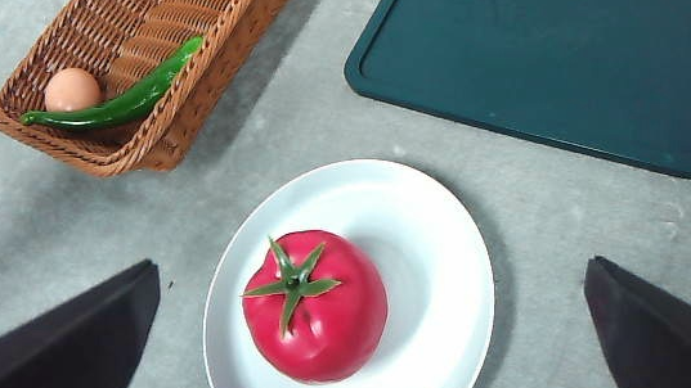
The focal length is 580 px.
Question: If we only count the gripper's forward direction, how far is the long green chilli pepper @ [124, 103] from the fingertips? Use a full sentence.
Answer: To be level with the long green chilli pepper @ [124, 103], the gripper must still advance 33.4 centimeters.

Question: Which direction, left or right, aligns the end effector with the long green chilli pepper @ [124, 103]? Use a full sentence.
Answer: Horizontally, the long green chilli pepper @ [124, 103] is offset from the gripper to the left.

